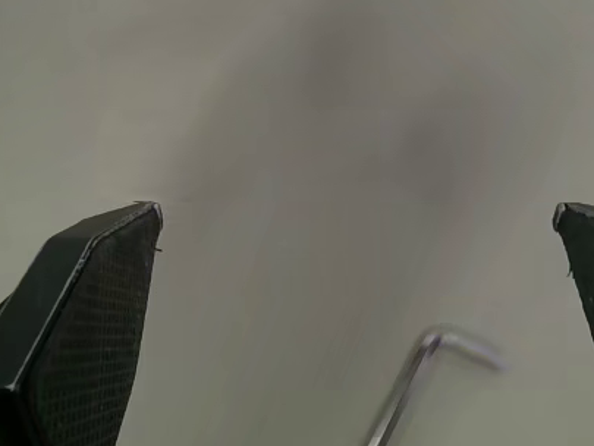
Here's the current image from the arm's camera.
<question>Is pixel (x=82, y=370) less than 130 mm out from the lens?</question>
<answer>yes</answer>
<question>Is pixel (x=101, y=426) less than 40 mm out from the lens?</question>
<answer>no</answer>
<question>Is pixel (x=94, y=393) less than 200 mm out from the lens?</question>
<answer>yes</answer>
<question>Is pixel (x=104, y=263) less than 30 mm out from the lens?</question>
<answer>no</answer>
<question>Is pixel (x=96, y=288) less than 30 mm out from the lens?</question>
<answer>no</answer>
<question>Is pixel (x=55, y=360) less than 200 mm out from the lens?</question>
<answer>yes</answer>
